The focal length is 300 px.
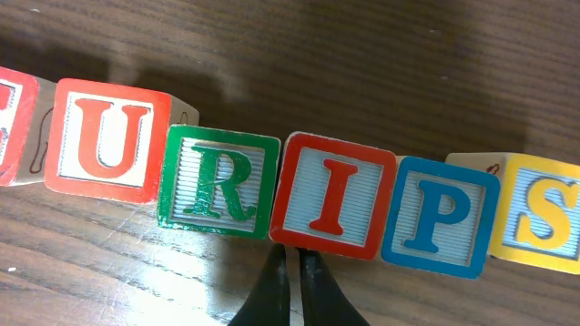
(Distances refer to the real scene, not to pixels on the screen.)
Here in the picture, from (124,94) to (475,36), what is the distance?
0.122 metres

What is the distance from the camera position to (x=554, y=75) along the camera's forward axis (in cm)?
11.3

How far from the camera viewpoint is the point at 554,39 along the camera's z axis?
0.369 ft

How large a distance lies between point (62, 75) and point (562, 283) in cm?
20.2

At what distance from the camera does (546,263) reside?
0.267 ft

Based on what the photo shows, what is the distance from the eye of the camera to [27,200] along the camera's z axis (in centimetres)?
10.5

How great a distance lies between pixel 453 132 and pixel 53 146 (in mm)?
128

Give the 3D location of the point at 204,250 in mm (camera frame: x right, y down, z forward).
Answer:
(-31, 32, 108)

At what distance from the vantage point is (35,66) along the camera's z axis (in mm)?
104

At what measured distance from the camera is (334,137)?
109 millimetres

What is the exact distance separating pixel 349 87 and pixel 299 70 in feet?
0.064

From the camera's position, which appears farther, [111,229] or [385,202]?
[111,229]

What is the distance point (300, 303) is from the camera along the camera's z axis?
0.205 ft

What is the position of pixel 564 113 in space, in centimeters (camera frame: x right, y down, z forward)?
(10.5, -1.9, 11.3)

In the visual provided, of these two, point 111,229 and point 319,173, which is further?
point 111,229

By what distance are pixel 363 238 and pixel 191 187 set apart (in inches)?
1.89

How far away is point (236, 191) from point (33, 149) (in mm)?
56

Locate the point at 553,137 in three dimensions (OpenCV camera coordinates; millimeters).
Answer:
(100, -10, 113)

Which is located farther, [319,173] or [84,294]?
[84,294]

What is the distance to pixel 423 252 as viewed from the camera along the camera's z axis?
0.264 feet

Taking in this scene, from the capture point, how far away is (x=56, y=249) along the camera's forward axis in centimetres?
10.5
